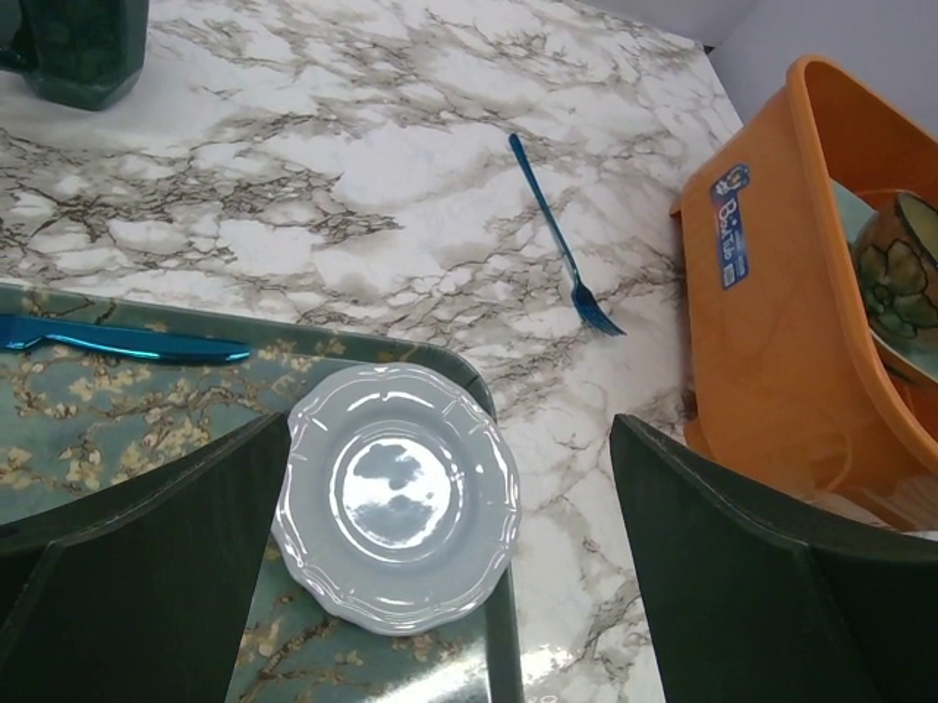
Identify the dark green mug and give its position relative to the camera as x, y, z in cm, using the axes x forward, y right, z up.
(30.0, -20.9, 16.3)
